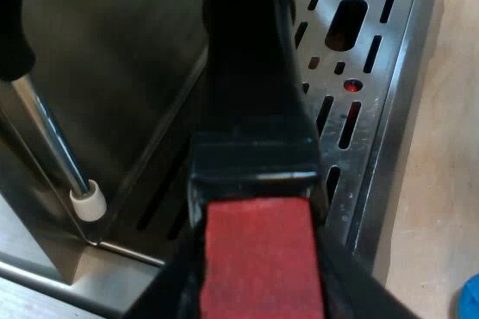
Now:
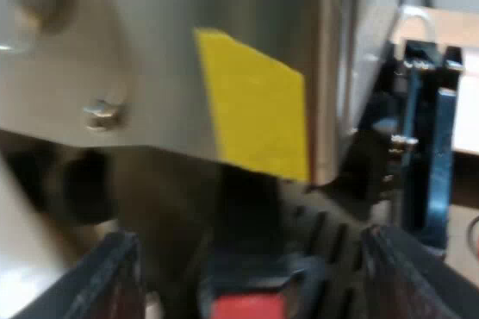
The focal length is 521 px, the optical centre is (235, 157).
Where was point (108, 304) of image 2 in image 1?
on the gripper
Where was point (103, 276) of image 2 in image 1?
on the gripper
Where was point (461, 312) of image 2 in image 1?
on the gripper
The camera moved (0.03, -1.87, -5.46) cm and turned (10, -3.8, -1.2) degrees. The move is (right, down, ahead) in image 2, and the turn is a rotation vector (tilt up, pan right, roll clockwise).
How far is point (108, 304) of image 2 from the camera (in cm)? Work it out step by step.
Match in image 1: it moves with the camera, so can't triangulate
Depth ≈ 10.2 cm
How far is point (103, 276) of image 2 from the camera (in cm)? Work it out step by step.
Match in image 1: it moves with the camera, so can't triangulate
Depth ≈ 9.9 cm
